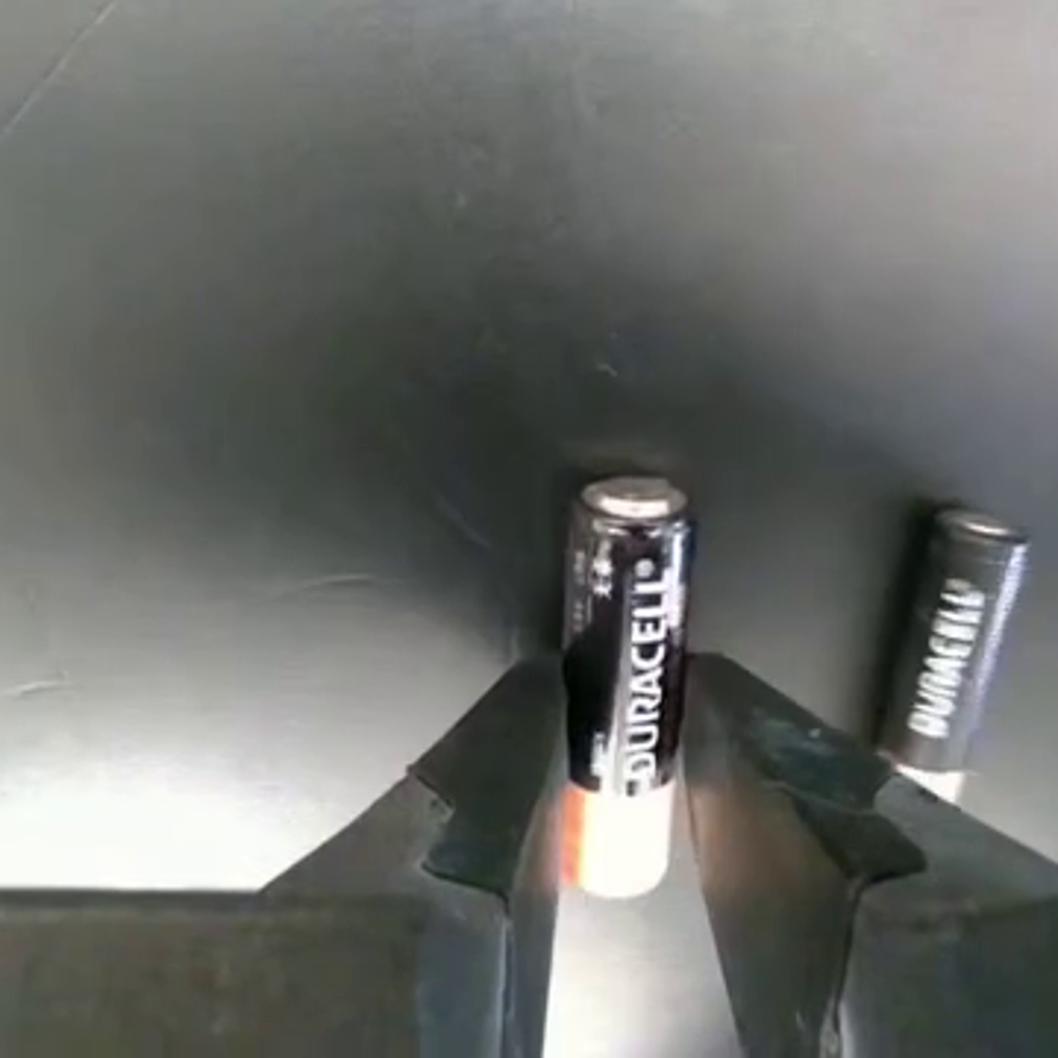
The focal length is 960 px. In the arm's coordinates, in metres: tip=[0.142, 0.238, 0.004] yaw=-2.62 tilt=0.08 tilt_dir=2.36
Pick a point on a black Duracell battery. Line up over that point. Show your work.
Black Duracell battery: at (624, 674)
Where the gripper would land: (616, 695)
Gap right in the picture ≈ 0.000 m
Gap up in the picture ≈ 0.008 m
Picture right, in the arm's axes = (cos(yaw), sin(yaw)) = (cos(-2.62), sin(-2.62)) = (-0.867, -0.498)
Picture up, in the arm's axes = (-sin(yaw), cos(yaw)) = (0.498, -0.867)
Move = gap right * picture right + gap up * picture up = 0.000 * (-0.867, -0.498) + 0.008 * (0.498, -0.867) = (0.004, -0.007) m
New position = tip + move = (0.142, 0.238) + (0.004, -0.007) = (0.146, 0.231) m
Length of the move = sqrt(0.004^2 + (-0.007)^2) = 0.008 m
Already lined up (within 0.02 m)? 0.008 < 0.02, so yes
